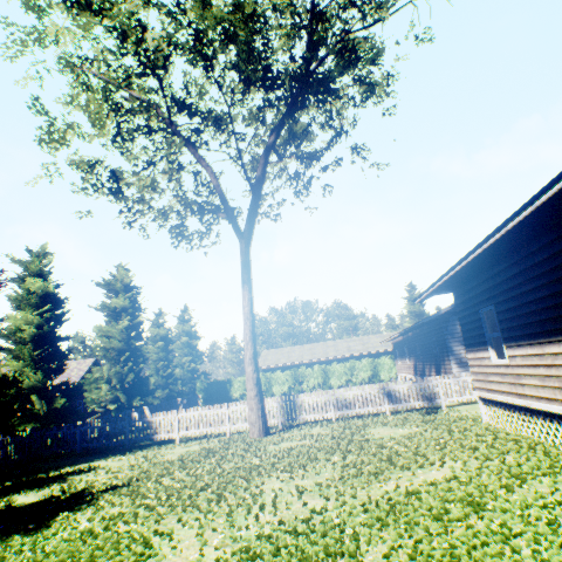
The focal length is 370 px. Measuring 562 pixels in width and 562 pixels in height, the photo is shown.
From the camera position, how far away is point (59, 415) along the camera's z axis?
76.6 feet

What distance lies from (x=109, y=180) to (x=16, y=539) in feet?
39.2

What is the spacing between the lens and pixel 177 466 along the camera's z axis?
11.9 meters

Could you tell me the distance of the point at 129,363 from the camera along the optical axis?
31272mm

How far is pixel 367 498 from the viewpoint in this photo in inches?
269

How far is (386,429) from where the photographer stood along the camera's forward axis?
13432 millimetres

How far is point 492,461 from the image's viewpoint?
7.78m

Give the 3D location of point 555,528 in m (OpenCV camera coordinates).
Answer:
(3.46, 3.12, 4.55)

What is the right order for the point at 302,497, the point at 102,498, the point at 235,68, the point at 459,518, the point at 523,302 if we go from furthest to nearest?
the point at 235,68
the point at 102,498
the point at 523,302
the point at 302,497
the point at 459,518

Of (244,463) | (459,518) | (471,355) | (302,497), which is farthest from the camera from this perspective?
(471,355)

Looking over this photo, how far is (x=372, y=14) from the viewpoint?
51.1ft

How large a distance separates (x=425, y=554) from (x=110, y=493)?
329 inches

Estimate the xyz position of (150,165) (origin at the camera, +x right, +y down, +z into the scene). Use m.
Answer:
(-5.30, -4.70, 15.58)

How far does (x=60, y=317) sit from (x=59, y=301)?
3.76 ft

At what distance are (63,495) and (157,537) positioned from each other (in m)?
5.76

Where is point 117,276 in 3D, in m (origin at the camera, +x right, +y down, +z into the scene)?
(-14.22, -0.33, 33.50)

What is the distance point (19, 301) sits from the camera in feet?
76.1

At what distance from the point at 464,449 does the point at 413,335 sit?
2027 centimetres

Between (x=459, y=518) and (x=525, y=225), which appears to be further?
(x=525, y=225)

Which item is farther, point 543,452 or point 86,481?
point 86,481

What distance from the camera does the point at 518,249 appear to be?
8.23 m

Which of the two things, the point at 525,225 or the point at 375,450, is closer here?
the point at 525,225

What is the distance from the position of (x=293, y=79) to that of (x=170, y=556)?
17023 mm
